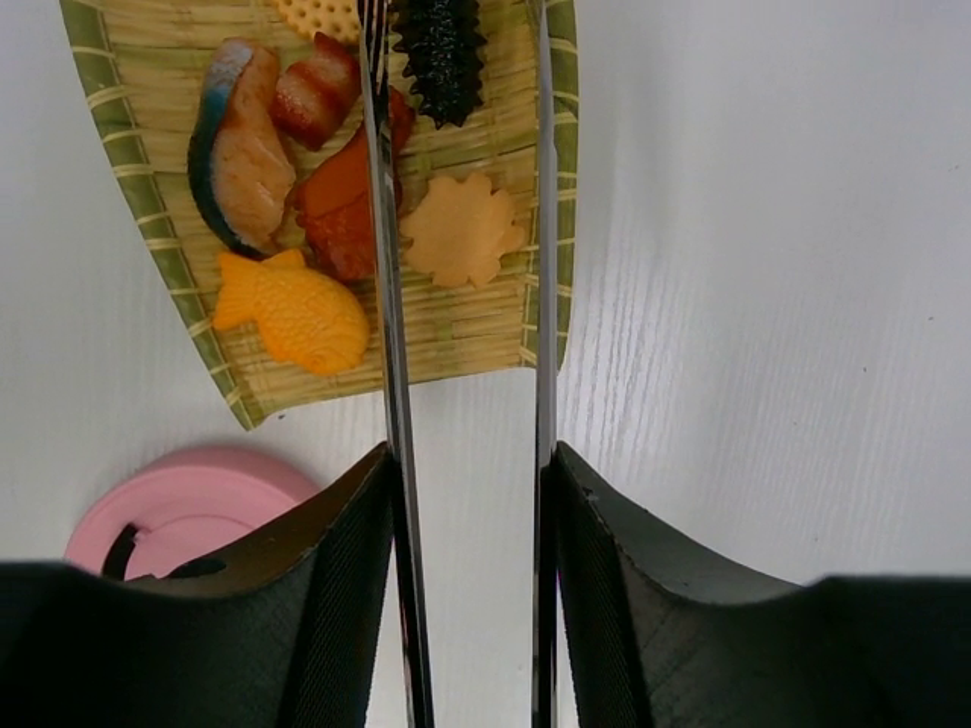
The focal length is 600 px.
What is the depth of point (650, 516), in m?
0.097
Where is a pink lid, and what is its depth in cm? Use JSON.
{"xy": [197, 499], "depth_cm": 24.4}
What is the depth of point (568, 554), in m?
0.110
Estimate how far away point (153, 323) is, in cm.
24.6
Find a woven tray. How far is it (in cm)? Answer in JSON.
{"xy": [143, 52], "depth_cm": 20.6}
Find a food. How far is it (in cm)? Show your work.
Position in the image: (460, 228)
Edges: (433, 273), (492, 192)
Span in pixels = sqrt((492 - 433)^2 + (273 - 192)^2) = 100 px
Actual span: about 3.6 cm
Distance from the camera = focal length * actual span / span in pixels = 600 * 3.6 / 100 = 21.6 cm
